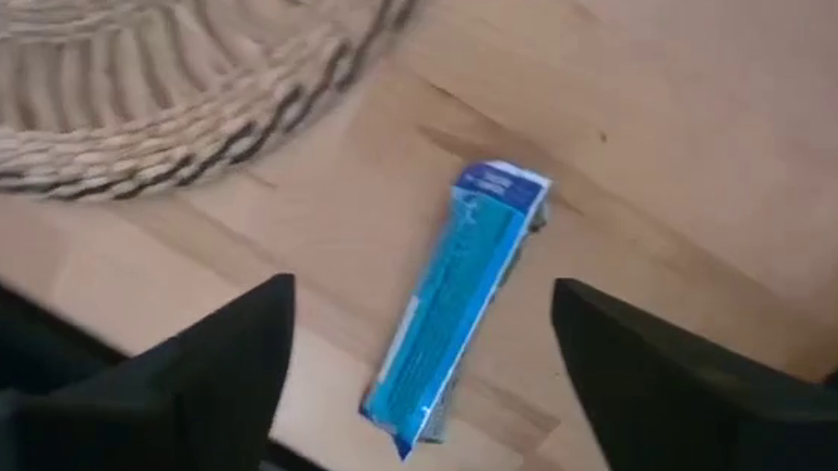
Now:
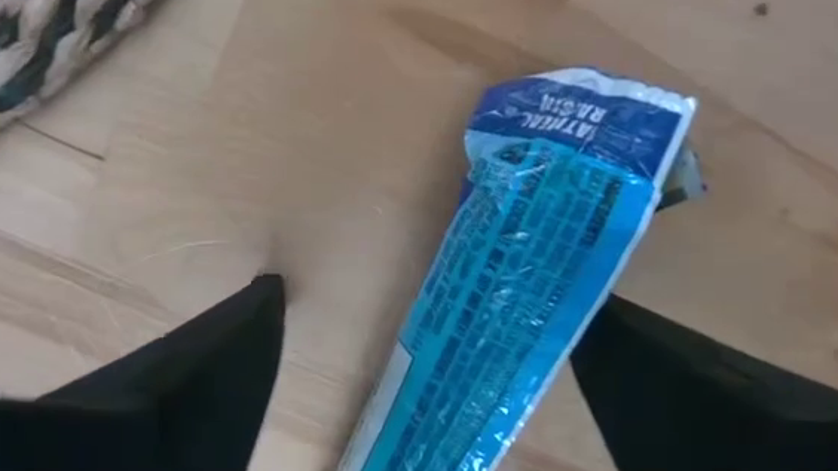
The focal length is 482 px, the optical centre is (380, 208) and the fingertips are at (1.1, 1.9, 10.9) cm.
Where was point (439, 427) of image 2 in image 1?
[430, 337]
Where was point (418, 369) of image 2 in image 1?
[422, 306]
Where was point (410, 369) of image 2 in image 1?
[418, 307]
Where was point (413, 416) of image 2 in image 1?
[418, 334]
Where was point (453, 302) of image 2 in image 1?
[440, 269]
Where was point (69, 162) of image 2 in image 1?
[258, 187]
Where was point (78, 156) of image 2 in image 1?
[263, 185]
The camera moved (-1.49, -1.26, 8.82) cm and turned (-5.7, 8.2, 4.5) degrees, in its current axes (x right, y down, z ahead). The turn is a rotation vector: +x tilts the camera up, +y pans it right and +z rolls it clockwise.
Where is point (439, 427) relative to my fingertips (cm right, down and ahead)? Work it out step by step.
Match in image 1: (430, 337)
Lens distortion: small
Without the rotation = (430, 337) rotated by (5.7, -8.2, -4.5) degrees = (368, 285)
Parallax in y = 285 − 427 = -142 px
Pixels from centre = 285 − 208 = 77 px
Depth = (focal length × move down − pixels from centre × move ahead) / parallax = (482 × (-1.26) − 77 × 8.82) / (-142) = (-607.32 − 679.14) / (-142) = -1286.46 / (-142) = 9.1 cm
Right of the camera = (x − centre x) × depth / focal length = (439 − 380) × 9.1 / 482 = 1.1 cm
Down from the camera = (y − centre y) × depth / focal length = (427 − 208) × 9.1 / 482 = 4.1 cm
Offset = (right, down, depth) − fingertips = (1.1, 4.1, 9.1) − (1.1, 1.9, 10.9) = (0.0, 2.2, -1.8) cm
Would closing now pinch that exact spot? maybe
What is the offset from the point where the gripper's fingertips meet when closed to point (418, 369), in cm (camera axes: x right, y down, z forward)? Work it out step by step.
Match in image 1: (422, 306)
Lens distortion: small
Without the rotation = (422, 306) rotated by (5.7, -8.2, -4.5) degrees = (358, 256)
Parallax in y = 256 − 369 = -113 px
Pixels from centre = 256 − 208 = 48 px
Depth = (focal length × move down − pixels from centre × move ahead) / parallax = (482 × (-1.26) − 48 × 8.82) / (-113) = (-607.32 − 423.36) / (-113) = -1030.68 / (-113) = 9.1 cm
Right of the camera = (x − centre x) × depth / focal length = (418 − 380) × 9.1 / 482 = 0.7 cm
Down from the camera = (y − centre y) × depth / focal length = (369 − 208) × 9.1 / 482 = 3.0 cm
Offset = (right, down, depth) − fingertips = (0.7, 3.0, 9.1) − (1.1, 1.9, 10.9) = (-0.4, 1.1, -1.8) cm
Would closing now pinch that exact spot? yes
